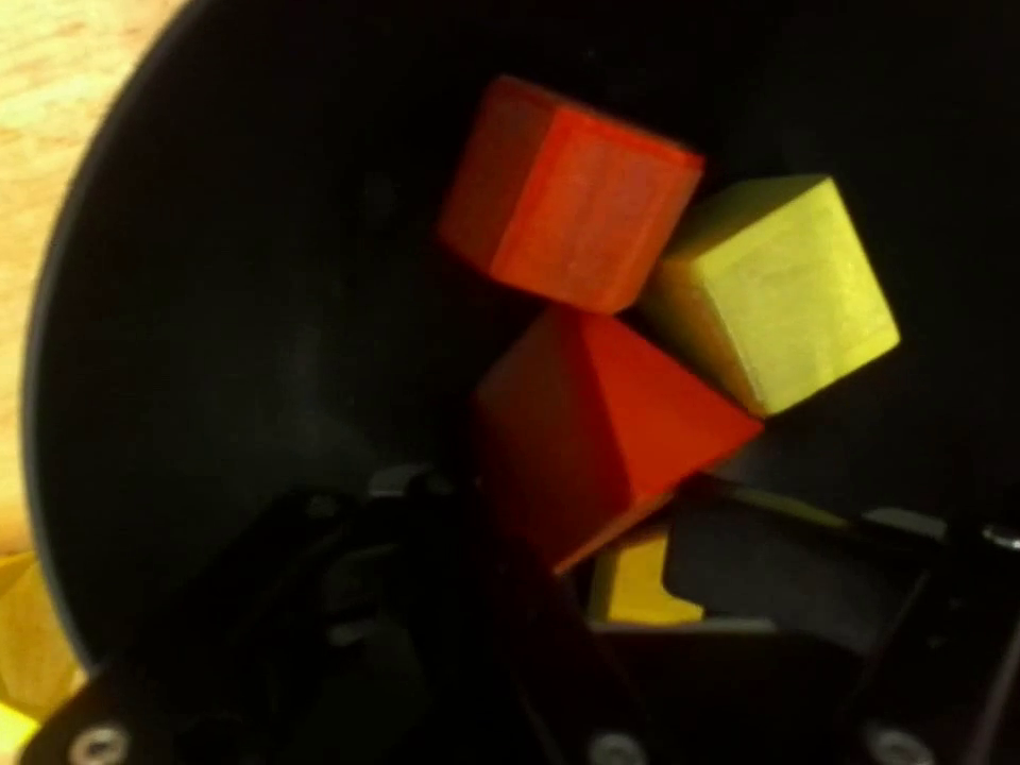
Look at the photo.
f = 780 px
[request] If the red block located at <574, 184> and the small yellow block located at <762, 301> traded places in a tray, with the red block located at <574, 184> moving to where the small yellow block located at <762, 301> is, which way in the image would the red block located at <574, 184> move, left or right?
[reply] right
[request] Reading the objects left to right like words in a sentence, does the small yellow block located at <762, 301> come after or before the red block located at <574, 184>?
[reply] after
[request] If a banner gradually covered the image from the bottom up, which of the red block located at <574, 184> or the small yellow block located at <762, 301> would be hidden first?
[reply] the small yellow block
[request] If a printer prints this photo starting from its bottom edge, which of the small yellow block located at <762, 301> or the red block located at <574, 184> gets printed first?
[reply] the small yellow block
